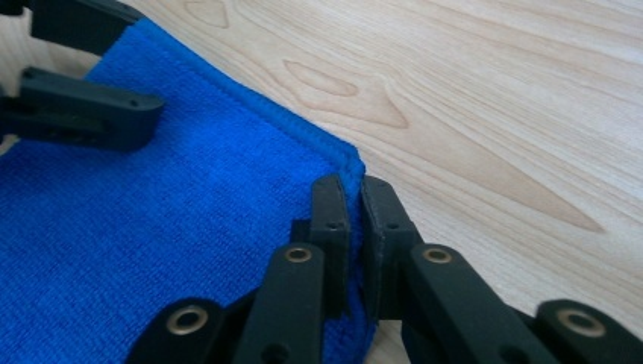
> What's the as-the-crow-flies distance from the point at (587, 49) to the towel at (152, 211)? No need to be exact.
The estimated distance from the towel at (152, 211) to the point at (587, 49) is 0.18 meters.
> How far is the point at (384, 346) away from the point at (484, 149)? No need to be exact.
The segment joining the point at (384, 346) and the point at (484, 149) has a length of 0.08 meters.
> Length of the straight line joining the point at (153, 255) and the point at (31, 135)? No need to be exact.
A string stretched from the point at (153, 255) to the point at (31, 135) would measure 0.05 meters.
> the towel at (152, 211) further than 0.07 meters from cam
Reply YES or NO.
YES
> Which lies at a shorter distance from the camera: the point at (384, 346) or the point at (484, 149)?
Comparing the point at (384, 346) with the point at (484, 149), the nearer to the camera is the point at (384, 346).
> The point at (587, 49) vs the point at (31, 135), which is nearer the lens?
Between the point at (587, 49) and the point at (31, 135), the lens is nearest to the point at (31, 135).
